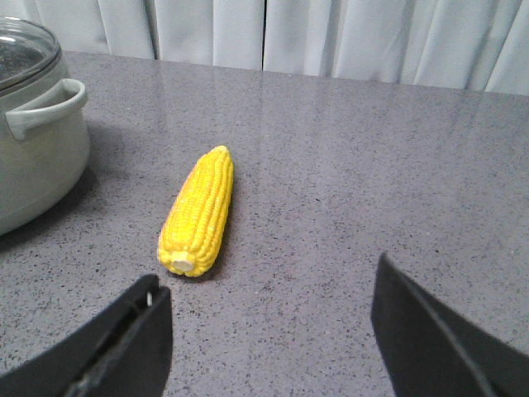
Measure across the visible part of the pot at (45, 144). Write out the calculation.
True size ≈ 18.5 cm
Edges: (44, 28), (44, 211)
Apparent size = 211 - 28 = 183 px
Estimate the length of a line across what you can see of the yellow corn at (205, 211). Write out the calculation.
True size ≈ 4.8 cm
Edges: (174, 202), (226, 217)
Apparent size = √((226 - 174)² + (217 - 202)²) = 54 px
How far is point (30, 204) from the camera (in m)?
0.36
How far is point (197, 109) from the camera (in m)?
0.60
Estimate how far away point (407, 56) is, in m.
0.69
